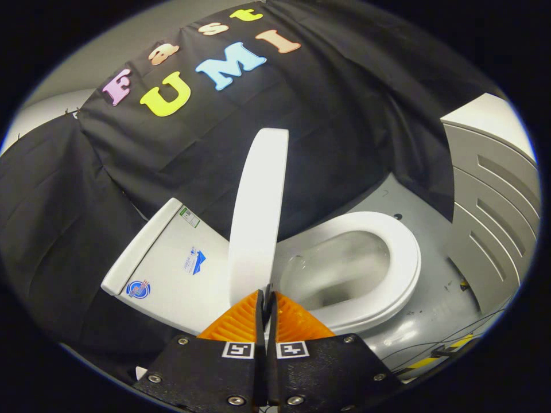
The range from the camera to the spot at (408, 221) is 72.2 centimetres.
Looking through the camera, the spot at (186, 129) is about 90.4 centimetres away.
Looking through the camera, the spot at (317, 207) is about 116.1 centimetres away.
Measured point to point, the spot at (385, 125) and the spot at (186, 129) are 116.9 centimetres apart.
